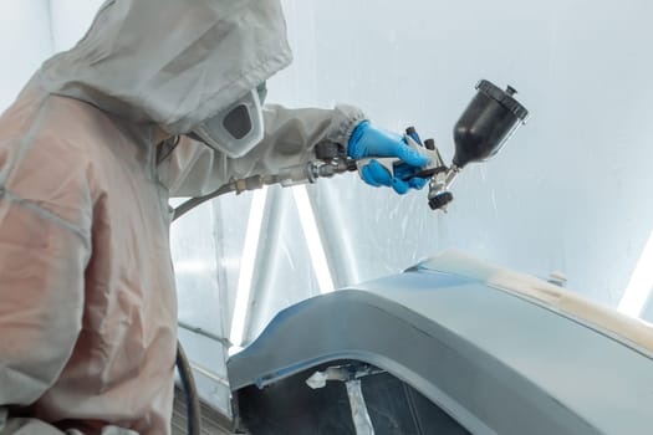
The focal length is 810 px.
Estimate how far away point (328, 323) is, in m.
1.258
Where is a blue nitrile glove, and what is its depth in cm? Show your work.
Location: (386, 148)
Edges: (352, 132), (423, 185)
Size in pixels = sqrt((423 - 352)^2 + (185 - 132)^2) = 89 px
Actual size ≈ 15.4 cm
Distance from the camera = focal length * actual size / size in pixels = 810 * 15.4 / 89 = 140.2 cm
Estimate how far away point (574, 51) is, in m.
1.460
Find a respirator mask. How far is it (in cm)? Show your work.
Location: (235, 126)
Edges: (208, 146), (266, 93)
Size in pixels = sqrt((266 - 208)^2 + (146 - 93)^2) = 79 px
Actual size ≈ 11.3 cm
Distance from the camera = focal length * actual size / size in pixels = 810 * 11.3 / 79 = 115.9 cm
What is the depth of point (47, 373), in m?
1.010
